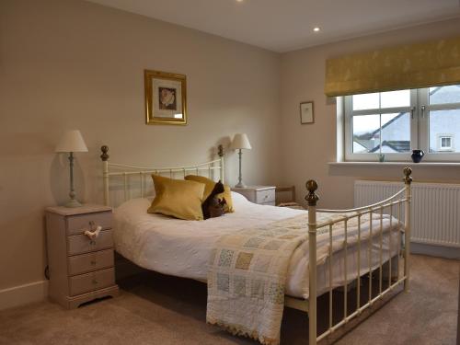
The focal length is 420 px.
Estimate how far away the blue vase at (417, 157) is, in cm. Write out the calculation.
Edge pixels: (417, 149), (417, 163)
True span ≈ 14.0 cm
Span in the image = 163 - 149 = 14 px
Distance = focal length · true span / span in the image = 420 · 14.0 / 14 = 420.0 cm
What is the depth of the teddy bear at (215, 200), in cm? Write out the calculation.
Edge pixels: (218, 181), (218, 216)
True span ≈ 29.6 cm
Span in the image = 216 - 181 = 35 px
Distance = focal length · true span / span in the image = 420 · 29.6 / 35 = 355.2 cm
